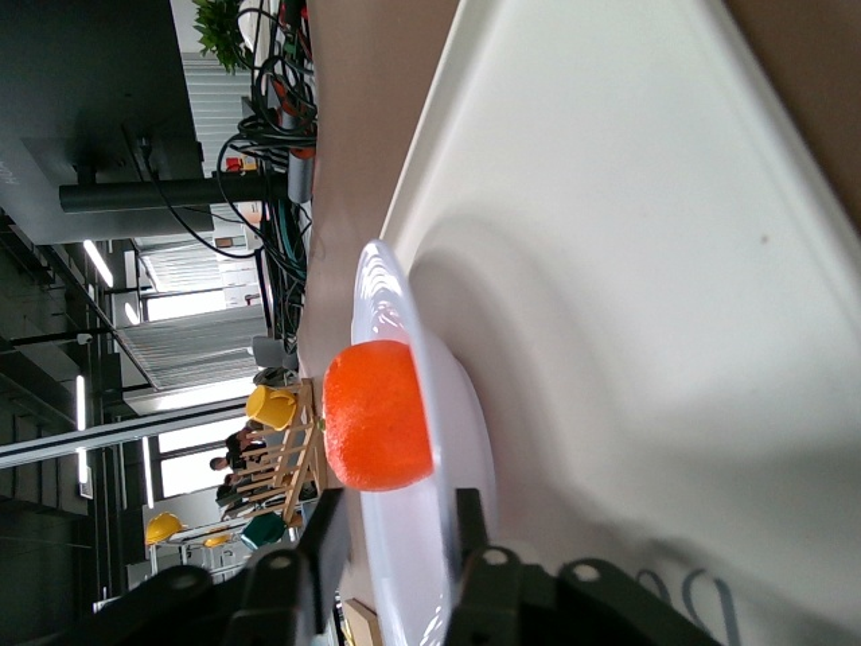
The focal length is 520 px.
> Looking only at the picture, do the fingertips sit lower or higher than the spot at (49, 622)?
Higher
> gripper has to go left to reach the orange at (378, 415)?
Yep
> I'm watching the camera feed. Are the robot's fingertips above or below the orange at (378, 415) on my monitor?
Below
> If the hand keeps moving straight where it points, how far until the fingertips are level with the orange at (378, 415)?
0.058 metres
